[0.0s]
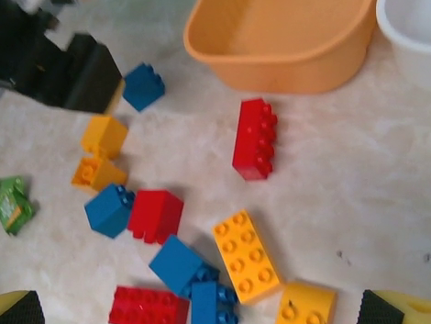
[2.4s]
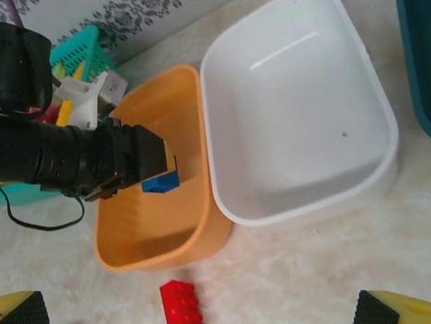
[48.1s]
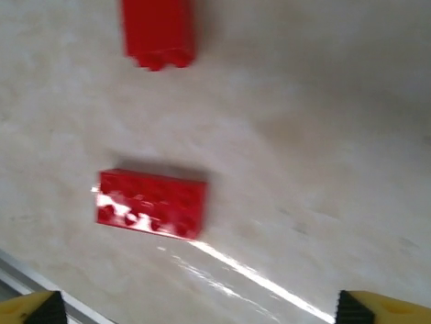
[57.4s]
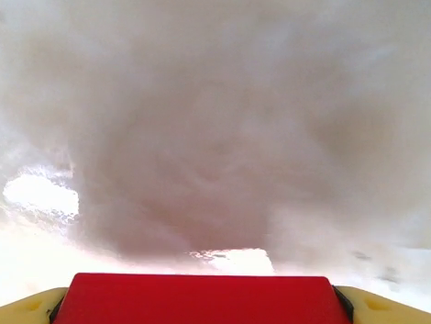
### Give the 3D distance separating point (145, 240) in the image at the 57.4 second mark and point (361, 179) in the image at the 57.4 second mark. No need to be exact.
Roughly 7 cm.

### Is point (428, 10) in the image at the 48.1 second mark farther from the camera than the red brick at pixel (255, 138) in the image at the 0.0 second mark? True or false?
False.

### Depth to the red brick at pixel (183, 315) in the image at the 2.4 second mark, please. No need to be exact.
Roughly 35 cm.

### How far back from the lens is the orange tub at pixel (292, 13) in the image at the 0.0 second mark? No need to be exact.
Roughly 38 cm.

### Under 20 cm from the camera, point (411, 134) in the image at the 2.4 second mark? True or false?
False.

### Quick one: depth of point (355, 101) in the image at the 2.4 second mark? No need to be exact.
Roughly 36 cm.

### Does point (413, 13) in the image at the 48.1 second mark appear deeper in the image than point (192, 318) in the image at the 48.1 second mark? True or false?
False.

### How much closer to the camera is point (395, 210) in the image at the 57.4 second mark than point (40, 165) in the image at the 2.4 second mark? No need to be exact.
17 cm.

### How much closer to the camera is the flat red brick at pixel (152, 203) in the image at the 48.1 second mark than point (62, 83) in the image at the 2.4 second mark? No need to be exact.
18 cm.

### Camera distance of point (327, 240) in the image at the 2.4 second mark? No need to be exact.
Roughly 33 cm.

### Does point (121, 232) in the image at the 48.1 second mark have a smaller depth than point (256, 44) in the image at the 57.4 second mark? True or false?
False.

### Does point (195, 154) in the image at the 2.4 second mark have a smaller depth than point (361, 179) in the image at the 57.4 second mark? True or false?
False.

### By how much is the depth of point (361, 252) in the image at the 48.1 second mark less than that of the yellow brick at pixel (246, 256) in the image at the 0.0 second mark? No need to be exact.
6 cm.

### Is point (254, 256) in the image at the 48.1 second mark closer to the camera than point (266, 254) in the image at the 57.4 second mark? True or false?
False.

